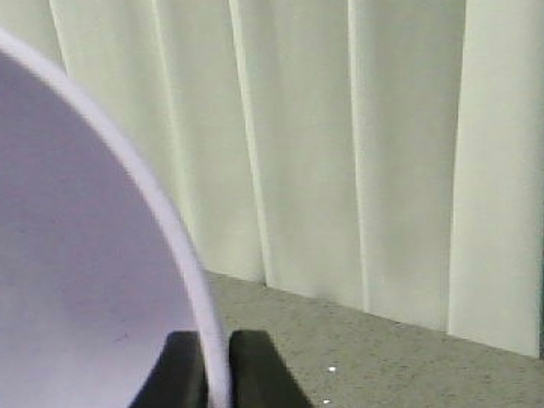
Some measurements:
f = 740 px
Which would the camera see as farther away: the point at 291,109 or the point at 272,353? the point at 291,109
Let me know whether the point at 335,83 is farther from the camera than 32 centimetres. yes
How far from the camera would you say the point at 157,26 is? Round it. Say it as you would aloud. eighty-two centimetres
